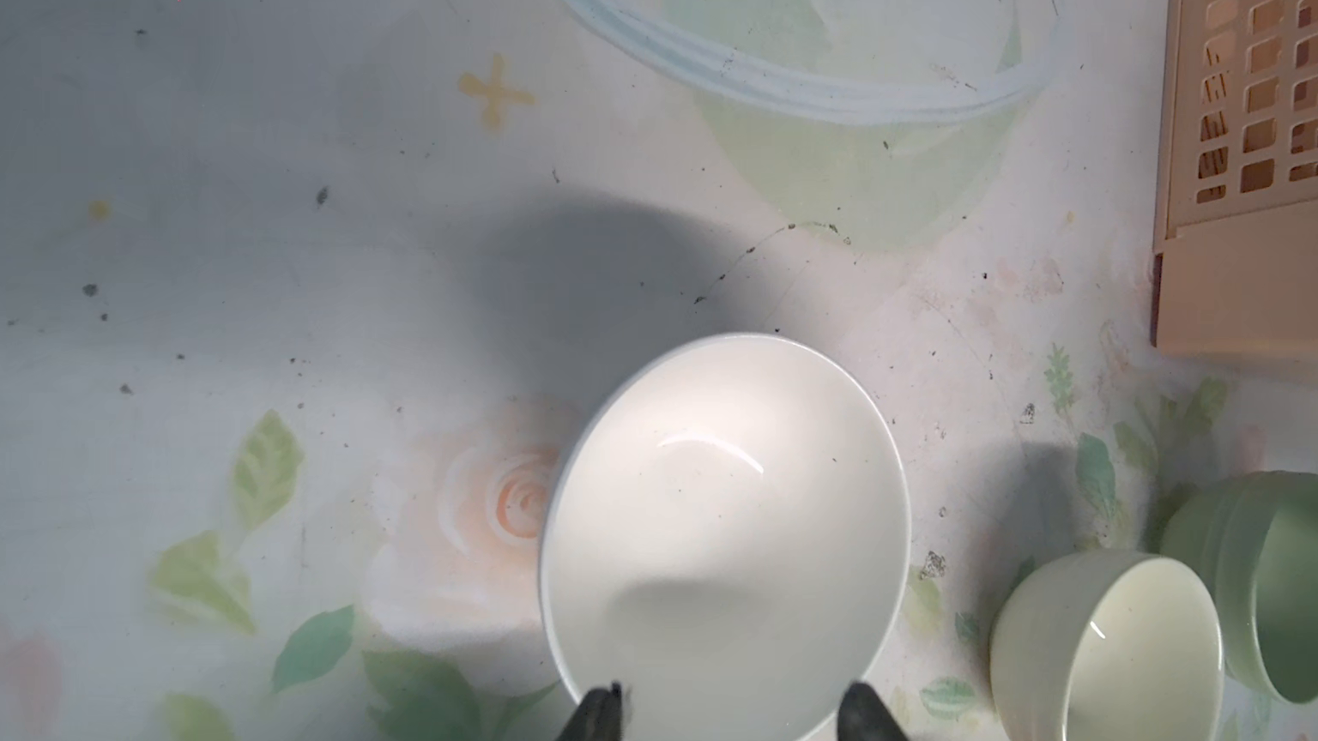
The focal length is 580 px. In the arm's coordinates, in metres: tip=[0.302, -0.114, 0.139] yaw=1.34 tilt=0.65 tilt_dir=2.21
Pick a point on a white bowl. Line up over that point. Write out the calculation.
White bowl: at (727, 530)
Going straight down, the gripper lands at: (592, 535)
Gap right in the image ~ 0.055 m
Gap up in the image ~ -0.009 m
Image right, in the arm's axes = (cos(yaw), sin(yaw)) = (cos(1.34), sin(1.34)) = (0.229, 0.973)
Image up, in the arm's axes = (-sin(yaw), cos(yaw)) = (-0.973, 0.229)
Move = gap right * image right + gap up * image up = 0.055 * (0.229, 0.973) + (-0.009) * (-0.973, 0.229) = (0.021, 0.051) m
Goal = tip + move = (0.302, -0.114) + (0.021, 0.051) = (0.323, -0.063) m
Distance to move = sqrt(0.021**2 + 0.051**2) = 0.055 m
Lined up already (within 0.02 m)? 0.055 >= 0.02, so no
